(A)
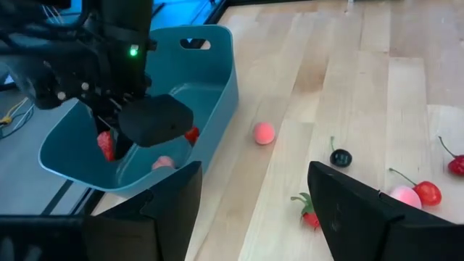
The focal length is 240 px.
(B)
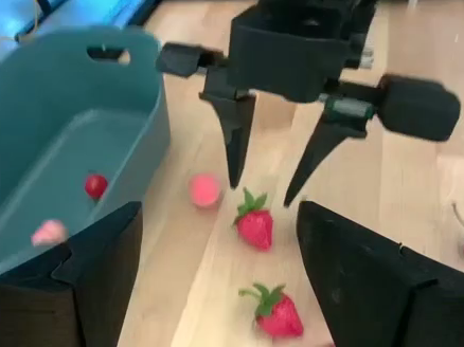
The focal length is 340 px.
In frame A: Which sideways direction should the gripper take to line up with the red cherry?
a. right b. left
a
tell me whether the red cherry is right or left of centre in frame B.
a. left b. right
a
